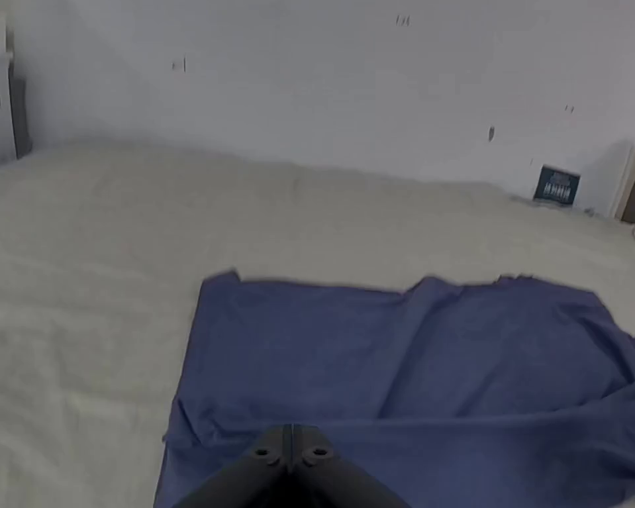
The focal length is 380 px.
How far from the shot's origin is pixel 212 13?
0.936m

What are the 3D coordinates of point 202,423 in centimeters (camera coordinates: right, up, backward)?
(-9.7, -14.6, -29.1)

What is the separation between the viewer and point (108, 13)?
35.96 inches

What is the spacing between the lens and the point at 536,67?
38.51 inches

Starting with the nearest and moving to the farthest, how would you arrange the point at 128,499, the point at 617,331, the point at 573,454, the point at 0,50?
1. the point at 128,499
2. the point at 573,454
3. the point at 617,331
4. the point at 0,50

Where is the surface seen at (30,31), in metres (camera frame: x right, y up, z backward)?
(-0.993, 0.806, -0.909)

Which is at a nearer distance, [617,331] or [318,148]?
[617,331]

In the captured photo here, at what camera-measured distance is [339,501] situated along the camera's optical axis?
0.226 feet

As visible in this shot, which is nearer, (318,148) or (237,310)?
(237,310)

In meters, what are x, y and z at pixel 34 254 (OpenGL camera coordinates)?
(-0.420, 0.002, -0.454)

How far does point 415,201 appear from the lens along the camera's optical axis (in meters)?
0.871

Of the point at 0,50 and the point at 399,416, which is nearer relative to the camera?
the point at 399,416

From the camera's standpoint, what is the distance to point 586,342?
448 millimetres

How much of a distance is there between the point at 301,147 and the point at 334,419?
944mm

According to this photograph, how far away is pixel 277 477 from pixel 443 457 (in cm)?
27.7

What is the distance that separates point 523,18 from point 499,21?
0.089 metres

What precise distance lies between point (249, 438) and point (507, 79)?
3.932 feet

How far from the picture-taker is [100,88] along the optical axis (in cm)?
103.1

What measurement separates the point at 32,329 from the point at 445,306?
20.25 inches

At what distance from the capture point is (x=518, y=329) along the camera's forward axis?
460 mm

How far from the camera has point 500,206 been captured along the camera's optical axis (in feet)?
3.149

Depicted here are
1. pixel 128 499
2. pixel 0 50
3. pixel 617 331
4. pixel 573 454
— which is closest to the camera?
pixel 128 499

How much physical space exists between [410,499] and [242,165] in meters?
0.874
